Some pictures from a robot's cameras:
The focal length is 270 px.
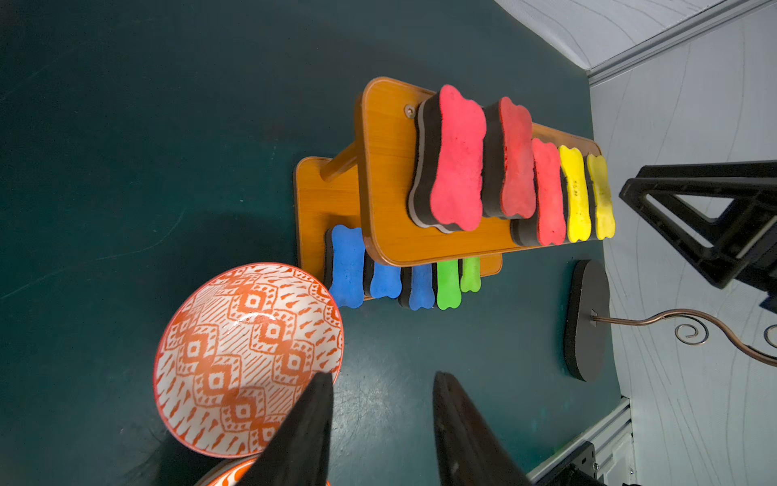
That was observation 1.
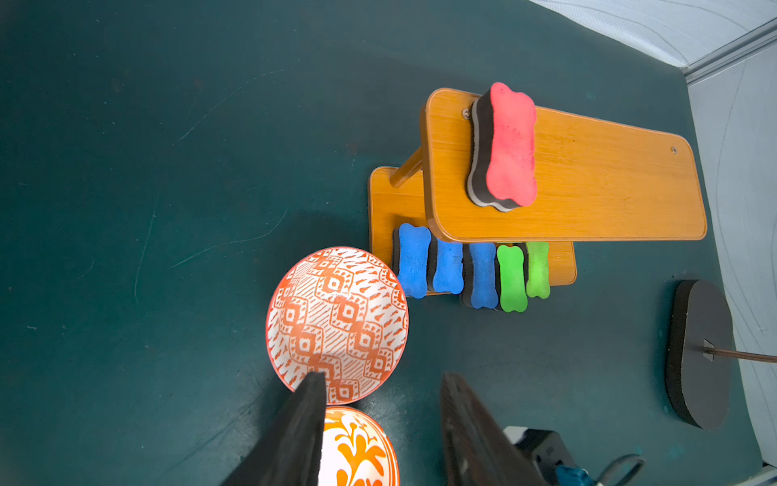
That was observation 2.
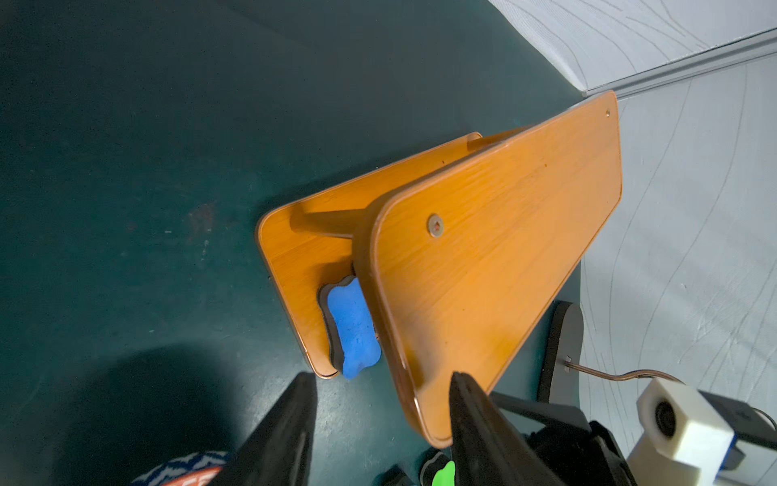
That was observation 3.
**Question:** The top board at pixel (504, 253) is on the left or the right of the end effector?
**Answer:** Right

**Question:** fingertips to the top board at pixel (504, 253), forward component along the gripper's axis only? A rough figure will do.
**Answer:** 0.06m

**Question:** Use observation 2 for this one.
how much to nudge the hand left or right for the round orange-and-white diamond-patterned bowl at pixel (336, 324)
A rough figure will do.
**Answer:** Left: 0.05m

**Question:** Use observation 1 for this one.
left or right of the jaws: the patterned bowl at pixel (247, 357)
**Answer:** Left

